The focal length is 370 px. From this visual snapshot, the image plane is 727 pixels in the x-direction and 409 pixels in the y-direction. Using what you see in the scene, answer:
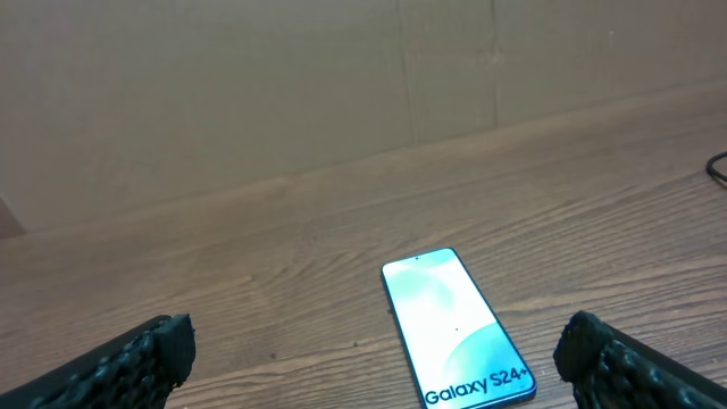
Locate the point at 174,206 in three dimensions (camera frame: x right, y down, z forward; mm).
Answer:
(-311, 1, 600)

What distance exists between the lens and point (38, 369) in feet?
1.12

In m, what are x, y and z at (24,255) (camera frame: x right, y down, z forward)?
(-0.513, 0.075, 0.551)

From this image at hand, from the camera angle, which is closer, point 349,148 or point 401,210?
point 401,210

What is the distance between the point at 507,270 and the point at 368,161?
32.6 cm

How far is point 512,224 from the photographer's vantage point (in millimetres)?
394

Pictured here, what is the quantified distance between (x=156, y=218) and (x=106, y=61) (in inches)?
9.20

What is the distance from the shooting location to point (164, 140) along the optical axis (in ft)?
1.89

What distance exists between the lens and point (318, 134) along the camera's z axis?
60.5 centimetres

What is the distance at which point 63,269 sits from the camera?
0.49m

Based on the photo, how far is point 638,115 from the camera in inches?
22.50

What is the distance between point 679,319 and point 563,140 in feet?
1.11

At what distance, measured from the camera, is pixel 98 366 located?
0.229 feet

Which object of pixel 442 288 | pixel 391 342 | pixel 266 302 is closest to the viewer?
pixel 391 342

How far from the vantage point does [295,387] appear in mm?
274

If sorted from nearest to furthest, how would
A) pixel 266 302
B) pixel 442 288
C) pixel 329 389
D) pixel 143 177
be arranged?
1. pixel 329 389
2. pixel 442 288
3. pixel 266 302
4. pixel 143 177

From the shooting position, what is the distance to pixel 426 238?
40.3 cm

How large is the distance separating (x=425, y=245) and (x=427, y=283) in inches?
2.67

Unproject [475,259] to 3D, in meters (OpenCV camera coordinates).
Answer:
(0.107, 0.052, 0.357)

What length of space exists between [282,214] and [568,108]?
522 millimetres

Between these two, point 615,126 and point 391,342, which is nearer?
point 391,342

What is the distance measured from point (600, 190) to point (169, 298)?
0.49 m

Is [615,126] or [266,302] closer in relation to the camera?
[266,302]
